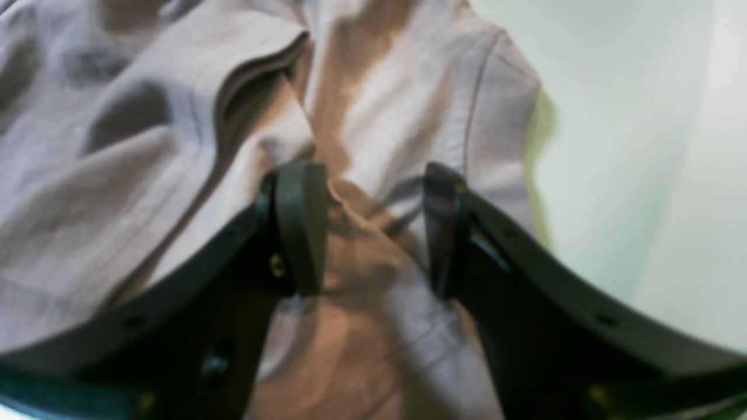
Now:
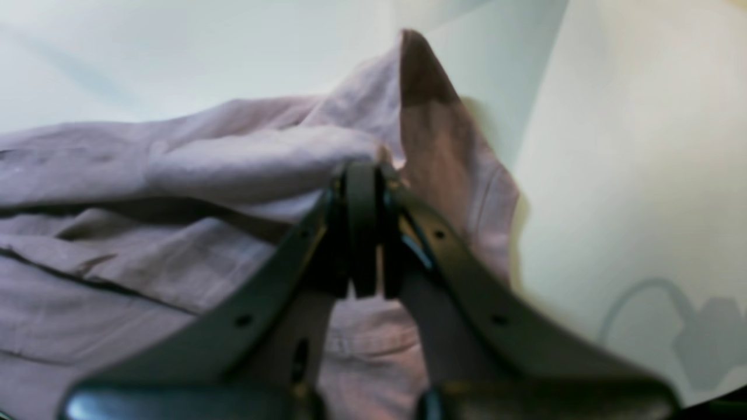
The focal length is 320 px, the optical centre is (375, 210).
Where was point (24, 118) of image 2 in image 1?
out of view
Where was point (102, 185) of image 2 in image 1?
out of view
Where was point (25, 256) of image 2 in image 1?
out of view
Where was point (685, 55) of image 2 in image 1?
out of view
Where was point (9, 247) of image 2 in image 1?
out of view
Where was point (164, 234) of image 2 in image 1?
out of view
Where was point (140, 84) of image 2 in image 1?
out of view
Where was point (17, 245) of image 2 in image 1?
out of view
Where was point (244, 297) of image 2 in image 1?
on the gripper
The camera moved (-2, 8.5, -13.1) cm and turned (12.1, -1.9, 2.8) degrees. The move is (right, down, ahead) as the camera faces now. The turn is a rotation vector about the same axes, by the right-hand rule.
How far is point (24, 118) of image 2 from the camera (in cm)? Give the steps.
Same point in image 1: out of view, so can't triangulate
Depth by eye ≈ 27.2 cm
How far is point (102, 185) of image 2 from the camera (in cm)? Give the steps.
Same point in image 1: out of view, so can't triangulate
Depth by eye ≈ 21.1 cm
